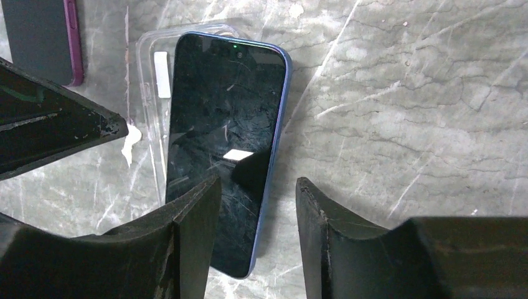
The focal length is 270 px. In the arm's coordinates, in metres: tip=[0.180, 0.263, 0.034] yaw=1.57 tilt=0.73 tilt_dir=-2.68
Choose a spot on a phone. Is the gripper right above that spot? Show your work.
Phone: at (231, 76)
Where the gripper would land: (260, 180)
Offset right in the image ≈ -0.016 m
Offset up in the image ≈ 0.056 m
Image right, in the arm's axes = (cos(yaw), sin(yaw)) = (cos(1.57), sin(1.57)) = (0.001, 1.000)
Image up, in the arm's axes = (-sin(yaw), cos(yaw)) = (-1.000, 0.001)
Move = offset right × image right + offset up × image up = -0.016 × (0.001, 1.000) + 0.056 × (-1.000, 0.001) = (-0.056, -0.016) m
Target = tip + move = (0.180, 0.263) + (-0.056, -0.016) = (0.124, 0.247) m
Distance to move = √((-0.056)² + (-0.016)²) = 0.058 m
Lined up (within 0.02 m)? 0.058 ≥ 0.02, so no
